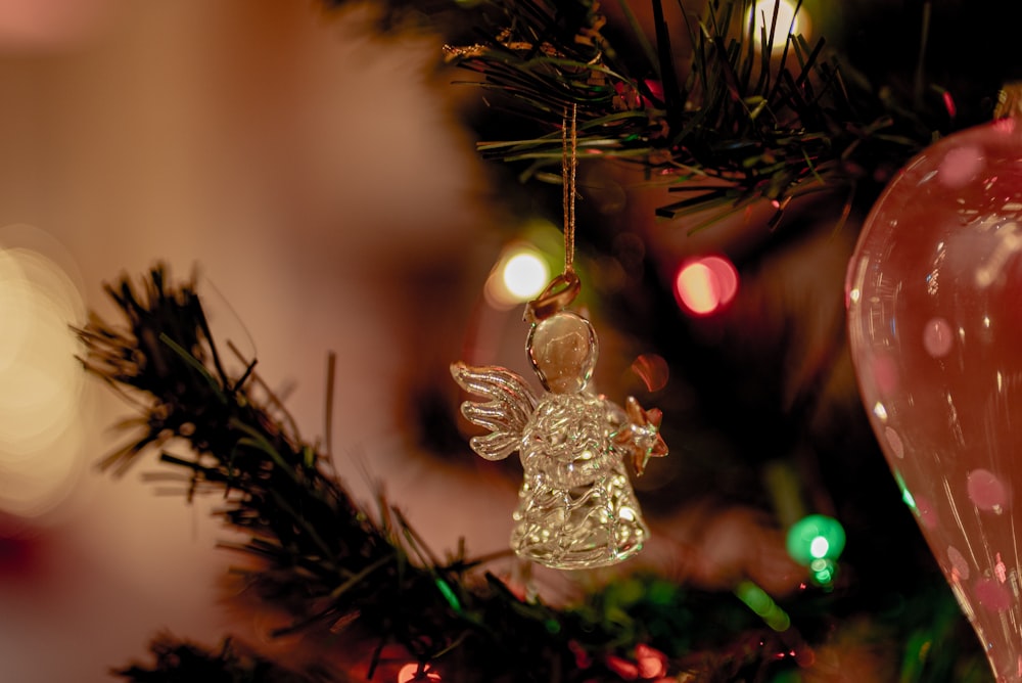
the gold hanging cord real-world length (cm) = 4.1
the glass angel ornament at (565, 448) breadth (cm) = 3.6
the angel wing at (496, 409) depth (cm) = 27.2
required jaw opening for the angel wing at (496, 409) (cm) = 1.5
